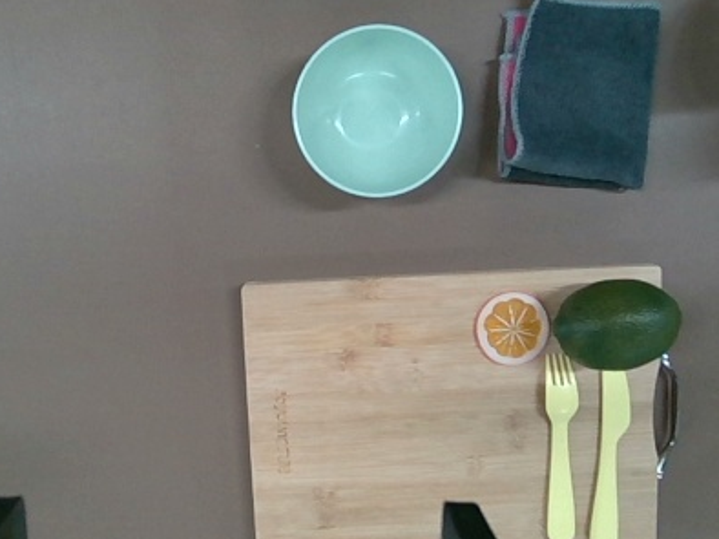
Operator: How wide must the gripper open to fit around the blue bowl at 378,94? Use a full sentence.
Robot: The real-world width of the blue bowl at 378,94 is close to 119 millimeters.
